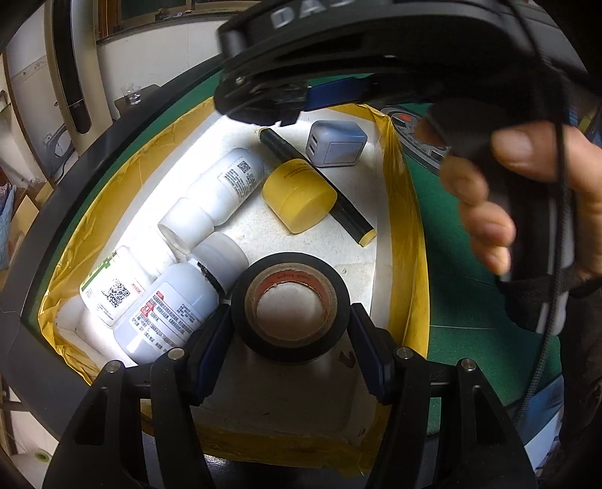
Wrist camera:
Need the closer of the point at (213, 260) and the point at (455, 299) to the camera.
point at (213, 260)

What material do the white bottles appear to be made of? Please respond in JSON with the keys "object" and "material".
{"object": "white bottles", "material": "plastic"}

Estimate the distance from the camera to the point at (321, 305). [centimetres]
13.0

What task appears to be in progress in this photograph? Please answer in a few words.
Picking up the roll of tape.

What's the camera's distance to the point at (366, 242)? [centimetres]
15.7

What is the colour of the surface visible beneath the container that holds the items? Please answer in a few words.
Dark green.

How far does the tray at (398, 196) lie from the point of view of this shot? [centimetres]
15.4

